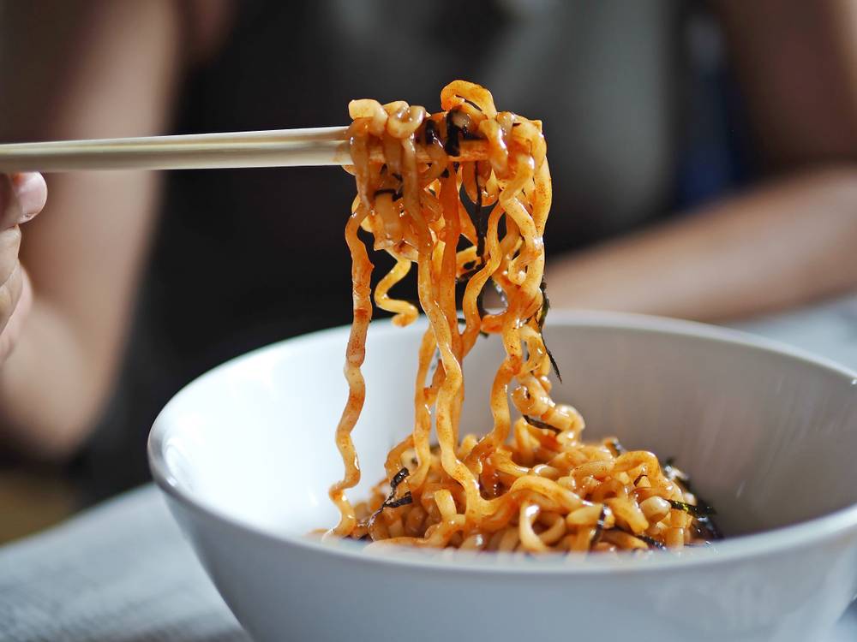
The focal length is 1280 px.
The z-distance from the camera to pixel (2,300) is 28.9 cm.
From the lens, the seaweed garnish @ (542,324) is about 29.9 cm away.
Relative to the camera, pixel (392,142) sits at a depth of 27.1 cm.
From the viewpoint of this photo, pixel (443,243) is 29.7 cm away.
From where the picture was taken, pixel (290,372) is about 31.2 cm away.
